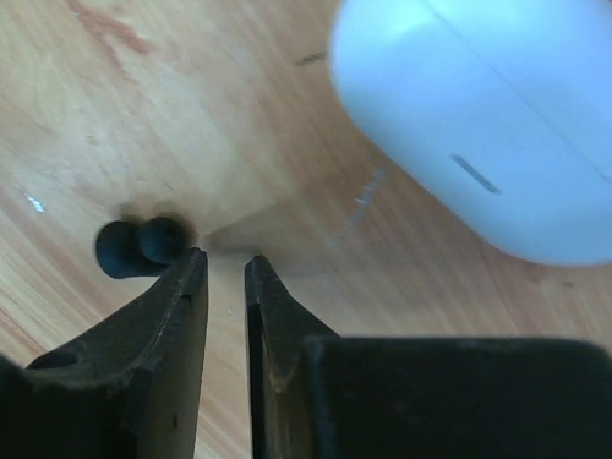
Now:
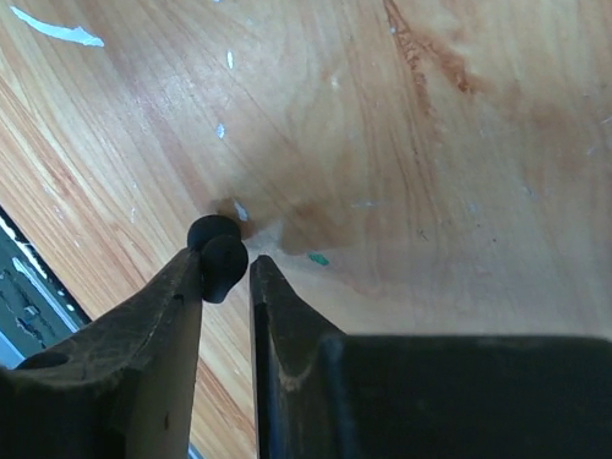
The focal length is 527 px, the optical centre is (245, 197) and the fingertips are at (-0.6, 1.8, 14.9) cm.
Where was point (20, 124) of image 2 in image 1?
out of view
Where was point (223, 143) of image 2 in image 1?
out of view
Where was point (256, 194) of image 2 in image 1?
[40, 184]
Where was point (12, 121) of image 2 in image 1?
out of view
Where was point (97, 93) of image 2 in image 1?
out of view
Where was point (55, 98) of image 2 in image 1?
out of view
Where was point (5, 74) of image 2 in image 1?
out of view
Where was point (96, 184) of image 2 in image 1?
out of view
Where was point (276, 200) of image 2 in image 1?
[57, 185]
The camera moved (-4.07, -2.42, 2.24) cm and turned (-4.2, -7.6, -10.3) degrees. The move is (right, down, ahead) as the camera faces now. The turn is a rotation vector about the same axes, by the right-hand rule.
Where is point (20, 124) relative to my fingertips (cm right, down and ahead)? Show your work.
Same point in image 1: out of view, so can't triangulate
Depth: about 18.3 cm
Right of the camera = (x - centre x) * depth / focal length = (20 - 245) * 18.3 / 527 = -7.8 cm
Down from the camera = (y - centre y) * depth / focal length = (124 - 197) * 18.3 / 527 = -2.5 cm
Offset = (right, down, depth) - fingertips = (-7.8, -2.5, 18.3) - (-0.6, 1.8, 14.9) = (-7.2, -4.3, 3.4) cm
Between the fingers? no
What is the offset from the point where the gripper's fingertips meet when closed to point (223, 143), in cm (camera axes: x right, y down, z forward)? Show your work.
Same point in image 1: out of view, so can't triangulate
Depth: about 13.7 cm
Right of the camera = (x - centre x) * depth / focal length = (223 - 245) * 13.7 / 527 = -0.6 cm
Down from the camera = (y - centre y) * depth / focal length = (143 - 197) * 13.7 / 527 = -1.4 cm
Offset = (right, down, depth) - fingertips = (-0.6, -1.4, 13.7) - (-0.6, 1.8, 14.9) = (0.0, -3.2, -1.2) cm
Between the fingers? no
